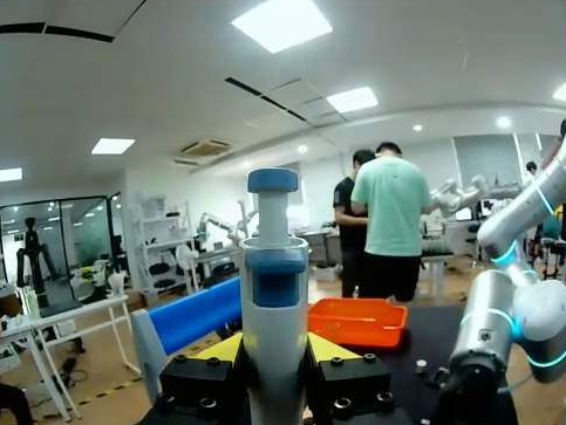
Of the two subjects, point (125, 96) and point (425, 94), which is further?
point (425, 94)

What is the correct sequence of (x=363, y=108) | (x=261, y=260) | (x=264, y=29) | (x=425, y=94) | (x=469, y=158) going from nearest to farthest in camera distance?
(x=261, y=260) < (x=264, y=29) < (x=425, y=94) < (x=363, y=108) < (x=469, y=158)

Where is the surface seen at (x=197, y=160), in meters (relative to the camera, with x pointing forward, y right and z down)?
(4.850, -1.738, -1.094)

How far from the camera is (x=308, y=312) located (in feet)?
2.315

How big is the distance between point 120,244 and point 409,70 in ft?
20.285

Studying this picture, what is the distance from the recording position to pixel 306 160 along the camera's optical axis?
235.15 inches

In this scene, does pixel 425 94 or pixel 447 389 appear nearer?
pixel 447 389

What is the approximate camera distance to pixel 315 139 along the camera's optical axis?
445.2cm

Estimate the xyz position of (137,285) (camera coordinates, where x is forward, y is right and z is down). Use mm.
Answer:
(4213, -2910, 1384)

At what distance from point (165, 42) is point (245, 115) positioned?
1828 mm

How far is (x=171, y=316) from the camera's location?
31.0 cm

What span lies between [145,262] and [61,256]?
221.7 centimetres

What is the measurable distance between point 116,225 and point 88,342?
11.164ft

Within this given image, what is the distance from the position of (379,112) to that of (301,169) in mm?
2771

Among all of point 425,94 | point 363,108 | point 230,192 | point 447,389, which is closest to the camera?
point 447,389

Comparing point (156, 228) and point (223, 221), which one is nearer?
point (223, 221)

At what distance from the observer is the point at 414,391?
1.160 ft

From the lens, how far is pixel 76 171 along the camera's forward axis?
3500 millimetres

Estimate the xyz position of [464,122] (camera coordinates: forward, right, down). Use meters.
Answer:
(3.405, 3.258, -1.744)

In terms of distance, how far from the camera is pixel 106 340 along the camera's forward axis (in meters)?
2.107

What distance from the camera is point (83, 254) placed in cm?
414.6

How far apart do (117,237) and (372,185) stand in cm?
549.0

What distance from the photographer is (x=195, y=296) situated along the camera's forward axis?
0.364 meters
